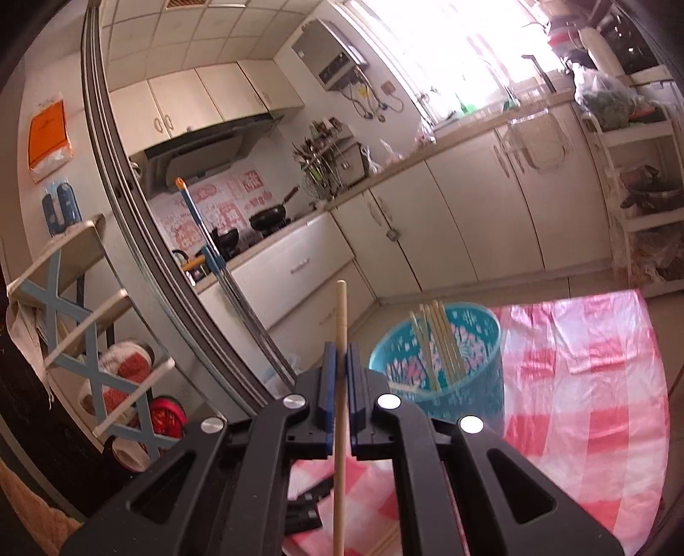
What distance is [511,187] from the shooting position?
0.863 meters

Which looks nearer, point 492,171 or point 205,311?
point 205,311

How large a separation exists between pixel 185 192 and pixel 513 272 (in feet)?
4.406

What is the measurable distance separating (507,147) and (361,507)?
1.149 m

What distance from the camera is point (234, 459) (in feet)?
0.211

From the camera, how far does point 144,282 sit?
1.474 ft

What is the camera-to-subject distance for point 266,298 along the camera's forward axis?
1257mm

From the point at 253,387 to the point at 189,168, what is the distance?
1568 mm

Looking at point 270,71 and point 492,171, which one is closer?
point 492,171

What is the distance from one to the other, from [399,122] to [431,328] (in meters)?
1.671

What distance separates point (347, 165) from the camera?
1.780 metres

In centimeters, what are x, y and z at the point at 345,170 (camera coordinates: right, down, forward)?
(2.4, -84.8, 180.9)

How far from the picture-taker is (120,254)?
421 mm

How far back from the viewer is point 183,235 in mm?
1523

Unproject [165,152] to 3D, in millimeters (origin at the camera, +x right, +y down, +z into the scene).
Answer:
(-962, -730, 1058)

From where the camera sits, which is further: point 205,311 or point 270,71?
point 270,71

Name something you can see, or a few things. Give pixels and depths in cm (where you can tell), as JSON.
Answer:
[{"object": "single wooden chopstick", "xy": [341, 325]}, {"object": "shoe rack", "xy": [86, 320]}, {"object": "basket", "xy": [444, 363], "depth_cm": 25.9}]

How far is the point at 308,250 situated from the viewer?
1450mm
